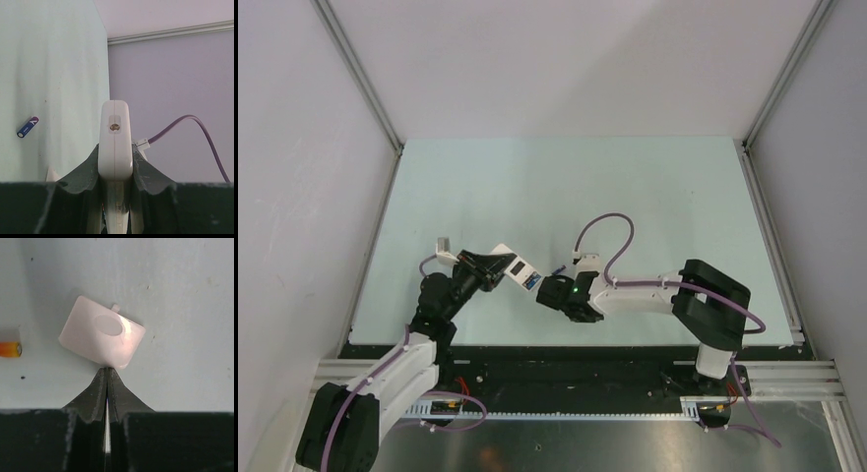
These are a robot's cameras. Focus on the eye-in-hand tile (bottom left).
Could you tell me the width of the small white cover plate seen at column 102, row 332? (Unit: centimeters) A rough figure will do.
5

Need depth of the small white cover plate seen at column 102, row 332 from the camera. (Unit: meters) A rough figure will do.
0.14

